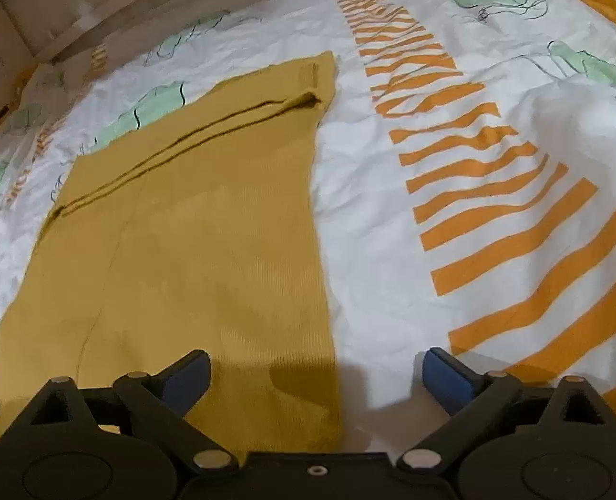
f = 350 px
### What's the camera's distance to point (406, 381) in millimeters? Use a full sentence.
Point (406, 381) appears at a camera distance of 151 mm.

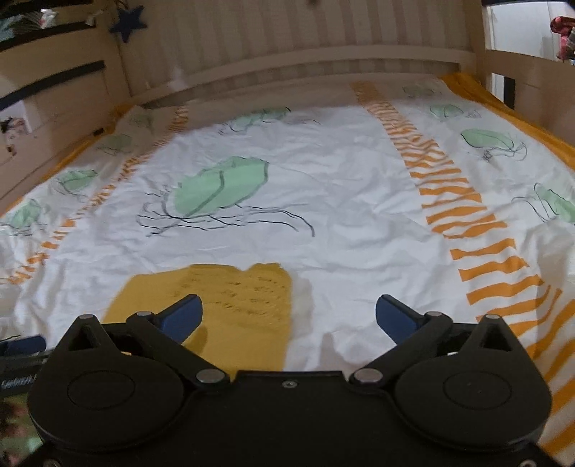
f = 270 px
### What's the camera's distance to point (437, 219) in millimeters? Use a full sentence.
Point (437, 219) appears at a camera distance of 315 mm.

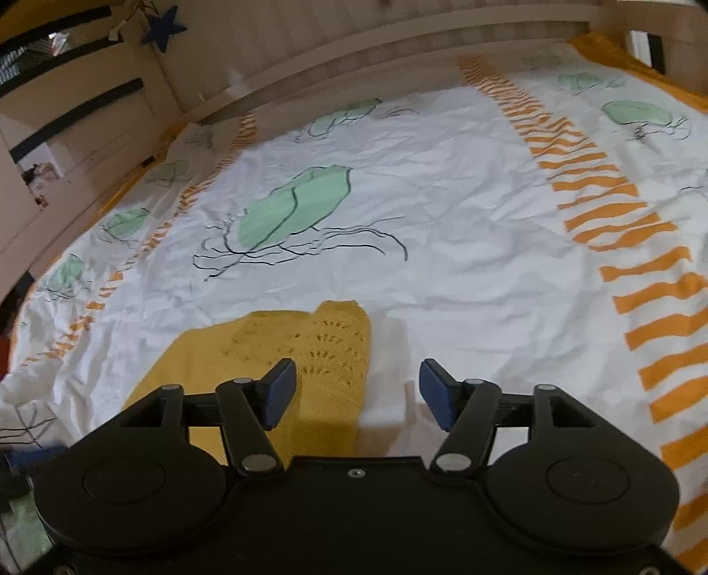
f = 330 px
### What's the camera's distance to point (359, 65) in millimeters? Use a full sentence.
Point (359, 65) appears at a camera distance of 1033 mm.

